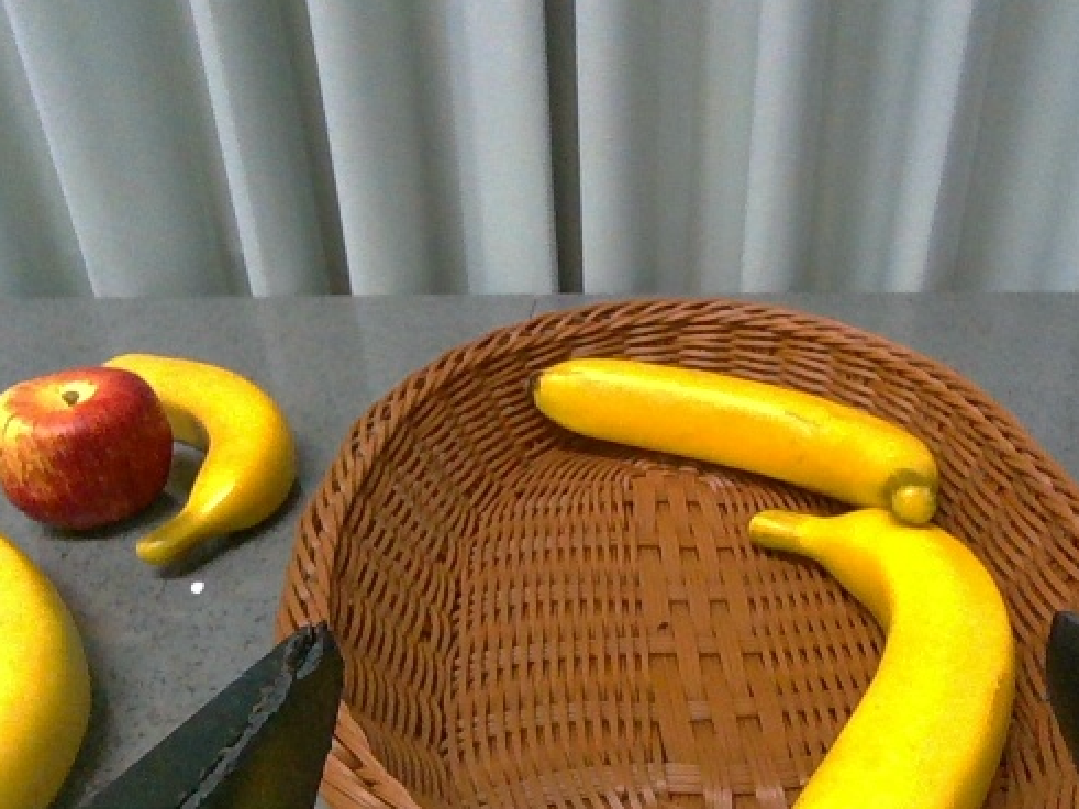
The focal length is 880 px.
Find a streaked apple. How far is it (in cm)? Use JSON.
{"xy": [75, 438], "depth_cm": 35.6}
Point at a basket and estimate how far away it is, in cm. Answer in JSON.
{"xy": [598, 686], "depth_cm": 29.1}
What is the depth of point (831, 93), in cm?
60.3
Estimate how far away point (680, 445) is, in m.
0.392
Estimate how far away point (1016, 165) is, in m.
0.628
